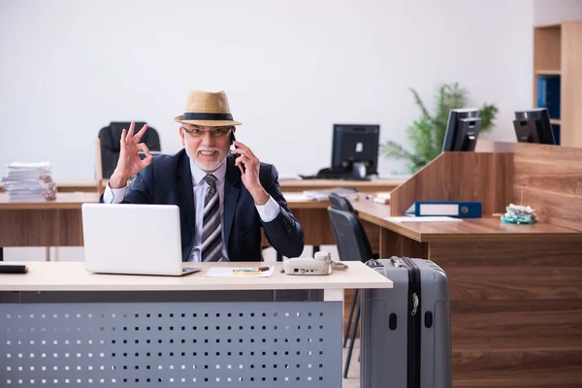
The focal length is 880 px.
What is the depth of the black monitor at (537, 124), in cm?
508.6
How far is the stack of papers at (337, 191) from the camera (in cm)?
590.6
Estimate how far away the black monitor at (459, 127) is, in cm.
513.7
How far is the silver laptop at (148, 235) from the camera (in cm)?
280.1
